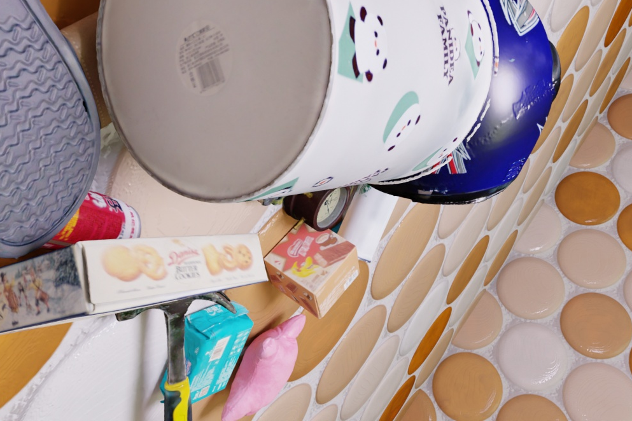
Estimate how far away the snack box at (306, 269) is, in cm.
82.5
